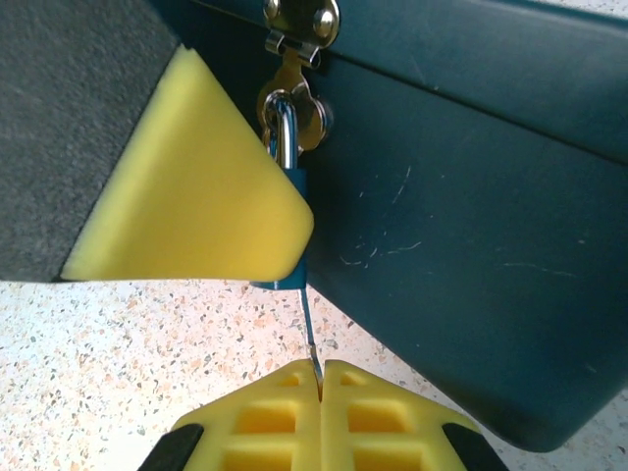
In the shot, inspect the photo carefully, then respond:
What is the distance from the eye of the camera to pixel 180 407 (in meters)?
0.172

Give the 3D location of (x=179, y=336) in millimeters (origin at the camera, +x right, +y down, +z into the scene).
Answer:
(-68, 48, 190)

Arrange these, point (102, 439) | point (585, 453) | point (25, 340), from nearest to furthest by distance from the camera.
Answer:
point (585, 453) → point (102, 439) → point (25, 340)

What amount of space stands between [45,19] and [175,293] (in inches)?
6.85

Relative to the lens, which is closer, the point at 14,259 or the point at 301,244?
the point at 14,259

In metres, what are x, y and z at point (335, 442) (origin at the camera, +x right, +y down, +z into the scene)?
(0.003, 0.031, 0.058)

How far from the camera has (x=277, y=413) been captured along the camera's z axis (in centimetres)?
7.2

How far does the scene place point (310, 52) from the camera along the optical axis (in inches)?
3.36

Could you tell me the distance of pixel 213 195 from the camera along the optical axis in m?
0.061

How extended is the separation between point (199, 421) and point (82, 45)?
0.058 meters

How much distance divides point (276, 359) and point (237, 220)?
4.76 inches

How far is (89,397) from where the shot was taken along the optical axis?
184 millimetres

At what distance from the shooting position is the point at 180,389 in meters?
0.176

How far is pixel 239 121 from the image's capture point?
62mm

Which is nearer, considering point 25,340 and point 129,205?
point 129,205

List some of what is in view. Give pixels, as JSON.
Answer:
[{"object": "key", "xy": [309, 339]}, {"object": "padlock", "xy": [297, 182]}]

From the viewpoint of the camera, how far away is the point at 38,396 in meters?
0.190

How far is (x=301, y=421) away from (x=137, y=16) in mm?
65
